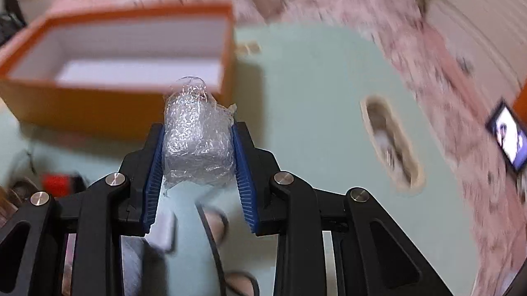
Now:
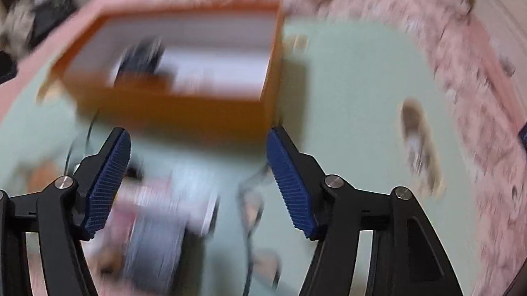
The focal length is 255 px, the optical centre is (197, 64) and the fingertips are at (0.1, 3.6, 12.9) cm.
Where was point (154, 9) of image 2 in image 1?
[102, 12]
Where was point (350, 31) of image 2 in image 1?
[302, 35]
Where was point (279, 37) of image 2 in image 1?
[230, 38]
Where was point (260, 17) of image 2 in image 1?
[211, 19]
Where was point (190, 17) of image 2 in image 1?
[139, 21]
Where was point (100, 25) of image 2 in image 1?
[45, 30]
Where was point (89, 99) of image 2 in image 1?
[32, 110]
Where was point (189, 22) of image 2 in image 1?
[138, 26]
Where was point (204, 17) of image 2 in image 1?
[154, 20]
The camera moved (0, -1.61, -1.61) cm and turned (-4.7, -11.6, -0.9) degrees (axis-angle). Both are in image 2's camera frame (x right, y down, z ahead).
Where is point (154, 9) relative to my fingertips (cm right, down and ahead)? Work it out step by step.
Same point in image 1: (102, 12)
Lens distortion: too large to triangulate
Estimated depth ≈ 30.1 cm
Right of the camera ≈ -5.2 cm
Down from the camera ≈ -6.7 cm
Offset = (right, down, depth) - fingertips = (-5.2, -6.7, 30.1) - (0.1, 3.6, 12.9) = (-5.3, -10.3, 17.2) cm
Between the fingers? no
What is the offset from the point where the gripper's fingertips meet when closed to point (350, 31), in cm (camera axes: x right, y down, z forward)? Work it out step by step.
Same point in image 1: (302, 35)
Lens distortion: too large to triangulate
Estimated depth ≈ 28.1 cm
Right of the camera ≈ 19.4 cm
Down from the camera ≈ -4.2 cm
Offset = (right, down, depth) - fingertips = (19.4, -4.2, 28.1) - (0.1, 3.6, 12.9) = (19.3, -7.8, 15.2) cm
Between the fingers? no
